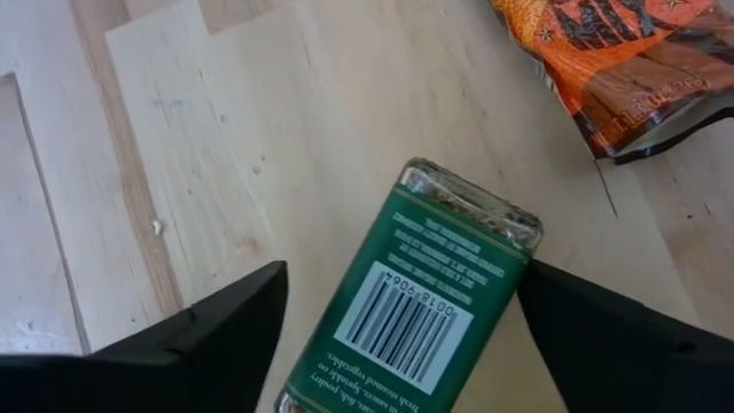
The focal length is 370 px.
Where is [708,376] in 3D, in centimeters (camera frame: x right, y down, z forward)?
(4.9, 2.4, 5.3)

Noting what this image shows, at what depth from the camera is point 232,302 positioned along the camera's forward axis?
0.253ft

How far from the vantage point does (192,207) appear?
0.489 ft

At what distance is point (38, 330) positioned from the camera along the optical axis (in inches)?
5.99

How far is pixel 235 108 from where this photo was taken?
150 mm

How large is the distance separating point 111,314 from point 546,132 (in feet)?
0.61

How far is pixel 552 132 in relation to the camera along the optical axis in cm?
13.7

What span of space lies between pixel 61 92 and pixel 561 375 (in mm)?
212

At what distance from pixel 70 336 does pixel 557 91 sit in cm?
20.7

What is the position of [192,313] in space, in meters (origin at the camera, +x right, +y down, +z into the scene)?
(-0.035, 0.020, 0.072)

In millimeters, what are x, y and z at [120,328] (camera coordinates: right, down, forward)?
(-101, 48, 149)

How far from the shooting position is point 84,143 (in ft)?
0.51

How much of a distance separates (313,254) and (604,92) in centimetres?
10.9

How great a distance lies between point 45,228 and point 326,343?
14.1 centimetres

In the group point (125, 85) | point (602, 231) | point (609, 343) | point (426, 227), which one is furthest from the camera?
point (125, 85)

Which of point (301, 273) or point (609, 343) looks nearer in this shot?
point (609, 343)

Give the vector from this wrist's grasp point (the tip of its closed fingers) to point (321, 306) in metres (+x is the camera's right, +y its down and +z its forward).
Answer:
(-0.029, 0.018, 0.032)

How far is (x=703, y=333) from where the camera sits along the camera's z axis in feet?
0.21

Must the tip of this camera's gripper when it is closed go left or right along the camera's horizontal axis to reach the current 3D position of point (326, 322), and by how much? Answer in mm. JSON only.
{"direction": "left", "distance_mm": 22}

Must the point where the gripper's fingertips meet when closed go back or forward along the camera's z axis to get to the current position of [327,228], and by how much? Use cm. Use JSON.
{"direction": "forward", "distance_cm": 3.4}

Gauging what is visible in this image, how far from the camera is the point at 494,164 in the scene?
138 mm

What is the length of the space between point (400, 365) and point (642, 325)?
5.4 cm

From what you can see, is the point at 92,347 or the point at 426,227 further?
the point at 92,347

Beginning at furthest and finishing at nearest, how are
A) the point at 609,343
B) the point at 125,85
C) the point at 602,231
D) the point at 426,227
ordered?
1. the point at 125,85
2. the point at 602,231
3. the point at 426,227
4. the point at 609,343

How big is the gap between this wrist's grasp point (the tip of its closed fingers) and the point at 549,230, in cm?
6.2

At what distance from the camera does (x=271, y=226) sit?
14.5cm

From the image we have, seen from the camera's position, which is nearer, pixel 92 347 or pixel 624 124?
pixel 624 124
